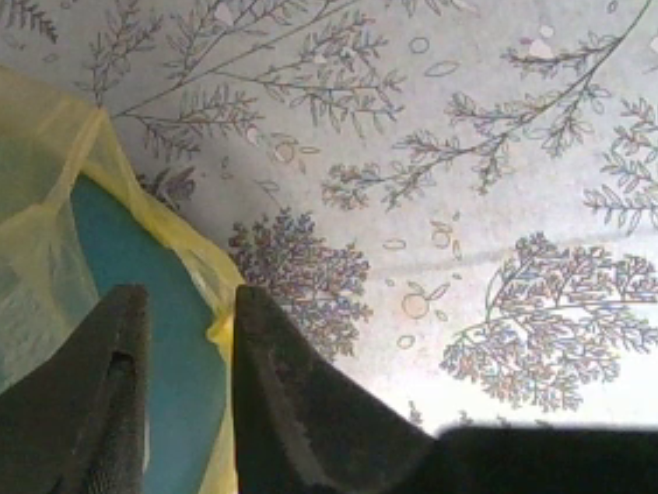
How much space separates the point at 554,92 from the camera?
0.305m

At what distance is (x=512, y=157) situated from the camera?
31.3 cm

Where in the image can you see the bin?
(152, 252)

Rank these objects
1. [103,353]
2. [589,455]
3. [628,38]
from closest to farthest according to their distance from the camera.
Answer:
[589,455] < [103,353] < [628,38]

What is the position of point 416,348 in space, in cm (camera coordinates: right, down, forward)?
(3.0, 3.6, 33.5)

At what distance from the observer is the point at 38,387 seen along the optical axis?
3.76 inches

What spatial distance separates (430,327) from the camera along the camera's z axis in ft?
1.088

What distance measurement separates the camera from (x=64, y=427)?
0.084 meters

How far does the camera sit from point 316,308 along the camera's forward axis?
1.129ft

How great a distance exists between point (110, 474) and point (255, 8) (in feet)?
0.889

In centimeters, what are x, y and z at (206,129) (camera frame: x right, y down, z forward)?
(-4.7, -4.5, 34.5)

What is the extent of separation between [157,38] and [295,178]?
0.255 feet

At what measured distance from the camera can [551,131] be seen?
0.308m

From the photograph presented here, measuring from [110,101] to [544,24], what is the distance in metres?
0.166

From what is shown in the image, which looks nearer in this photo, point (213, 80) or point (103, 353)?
point (103, 353)

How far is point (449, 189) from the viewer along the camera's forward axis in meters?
0.321

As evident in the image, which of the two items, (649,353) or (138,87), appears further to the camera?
(138,87)

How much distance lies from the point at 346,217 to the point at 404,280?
0.030m
